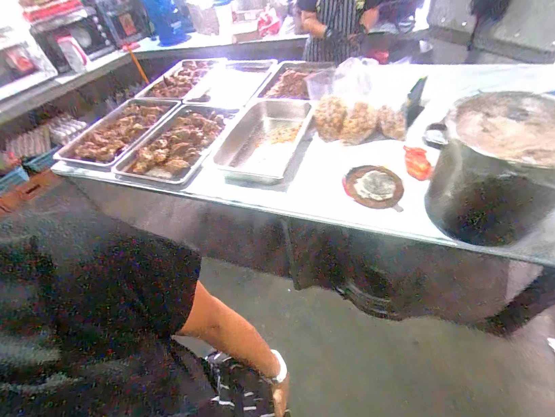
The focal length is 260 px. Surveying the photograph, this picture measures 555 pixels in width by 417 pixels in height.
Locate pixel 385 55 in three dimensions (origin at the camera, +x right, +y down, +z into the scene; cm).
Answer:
(80.9, -114.4, 194.9)

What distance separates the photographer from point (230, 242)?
147.1 centimetres

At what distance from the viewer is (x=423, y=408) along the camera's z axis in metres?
1.186

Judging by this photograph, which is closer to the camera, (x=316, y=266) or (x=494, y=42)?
(x=316, y=266)

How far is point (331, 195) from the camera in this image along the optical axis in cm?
111.4

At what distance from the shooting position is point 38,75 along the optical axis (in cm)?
189.6

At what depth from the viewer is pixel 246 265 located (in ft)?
4.921

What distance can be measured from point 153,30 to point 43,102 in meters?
1.049

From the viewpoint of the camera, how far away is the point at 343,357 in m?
1.358

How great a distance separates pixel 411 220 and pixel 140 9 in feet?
8.156

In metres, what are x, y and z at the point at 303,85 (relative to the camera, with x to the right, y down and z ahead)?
(0.130, -0.611, 1.291)

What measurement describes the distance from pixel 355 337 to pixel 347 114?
3.623ft

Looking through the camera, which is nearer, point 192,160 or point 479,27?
point 192,160

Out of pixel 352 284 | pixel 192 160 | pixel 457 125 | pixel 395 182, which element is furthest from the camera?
pixel 352 284

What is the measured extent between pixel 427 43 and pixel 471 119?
6.088 ft

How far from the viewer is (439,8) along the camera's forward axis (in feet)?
6.662

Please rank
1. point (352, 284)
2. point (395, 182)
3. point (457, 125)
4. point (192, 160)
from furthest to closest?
point (352, 284), point (192, 160), point (395, 182), point (457, 125)

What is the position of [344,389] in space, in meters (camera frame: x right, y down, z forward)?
(0.338, 0.909, 1.307)

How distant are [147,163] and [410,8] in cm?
190.1

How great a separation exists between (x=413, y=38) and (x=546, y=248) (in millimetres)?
1962

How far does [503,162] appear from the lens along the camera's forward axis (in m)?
0.531

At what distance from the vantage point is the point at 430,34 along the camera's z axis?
78.31 inches
